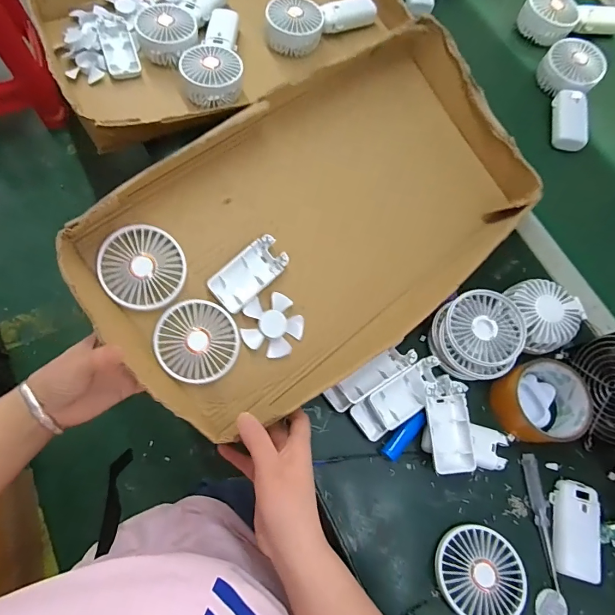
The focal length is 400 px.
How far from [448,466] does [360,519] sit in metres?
0.11

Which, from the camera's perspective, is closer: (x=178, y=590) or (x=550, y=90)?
(x=178, y=590)

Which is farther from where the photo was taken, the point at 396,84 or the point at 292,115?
the point at 396,84

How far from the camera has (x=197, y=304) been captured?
1.354 feet

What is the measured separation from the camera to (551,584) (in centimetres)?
41.8

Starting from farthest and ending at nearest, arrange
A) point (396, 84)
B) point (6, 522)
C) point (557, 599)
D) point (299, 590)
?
point (6, 522), point (396, 84), point (557, 599), point (299, 590)

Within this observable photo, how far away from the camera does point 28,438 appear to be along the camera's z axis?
350 millimetres

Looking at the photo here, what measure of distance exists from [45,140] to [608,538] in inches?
72.33

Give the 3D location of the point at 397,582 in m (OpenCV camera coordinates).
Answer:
(0.089, 0.281, 0.400)

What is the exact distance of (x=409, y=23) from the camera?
52.3cm

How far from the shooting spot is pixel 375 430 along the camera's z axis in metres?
0.44

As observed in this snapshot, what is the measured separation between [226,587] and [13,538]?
848mm

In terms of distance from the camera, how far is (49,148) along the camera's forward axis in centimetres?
142.0

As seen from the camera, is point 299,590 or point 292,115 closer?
point 299,590

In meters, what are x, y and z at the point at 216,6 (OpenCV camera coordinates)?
(-0.146, -0.465, 0.627)

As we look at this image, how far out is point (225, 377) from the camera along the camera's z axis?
0.42 meters

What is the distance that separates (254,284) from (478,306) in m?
0.26

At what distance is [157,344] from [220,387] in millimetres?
81

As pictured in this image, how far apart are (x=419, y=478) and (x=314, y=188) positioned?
362mm

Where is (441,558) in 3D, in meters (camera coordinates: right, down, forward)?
(0.134, 0.255, 0.404)

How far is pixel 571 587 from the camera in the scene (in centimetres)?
42.1

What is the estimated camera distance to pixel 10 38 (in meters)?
1.22

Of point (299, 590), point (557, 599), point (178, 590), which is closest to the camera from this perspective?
point (178, 590)
